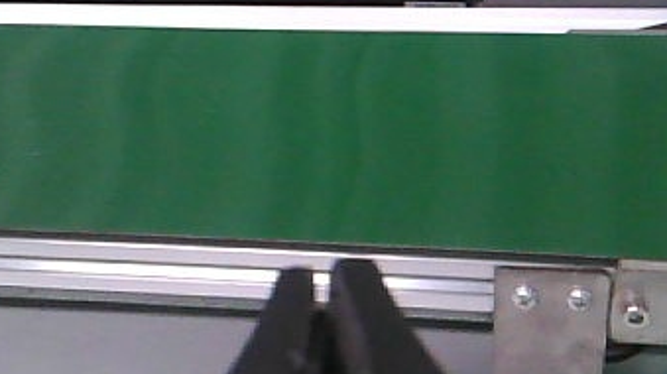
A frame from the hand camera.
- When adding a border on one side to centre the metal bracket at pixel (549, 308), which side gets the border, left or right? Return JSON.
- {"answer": "right"}
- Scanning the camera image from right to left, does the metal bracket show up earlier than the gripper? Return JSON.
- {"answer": "yes"}
